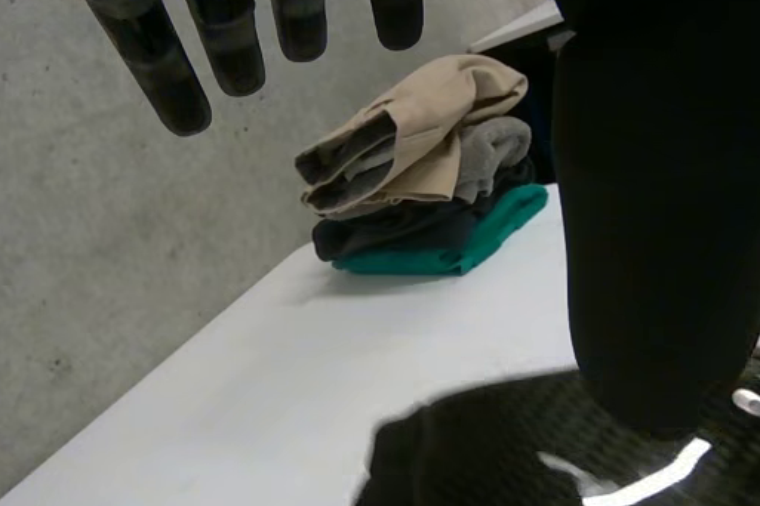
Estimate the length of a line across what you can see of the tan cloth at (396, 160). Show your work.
Real span ~ 25.4 cm
Edges: (323, 214), (516, 73)
Span in pixels = sqrt((516 - 323)**2 + (214 - 73)**2) = 239 px
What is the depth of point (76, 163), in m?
0.68
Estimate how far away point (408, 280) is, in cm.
65.6
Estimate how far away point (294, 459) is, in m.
0.43
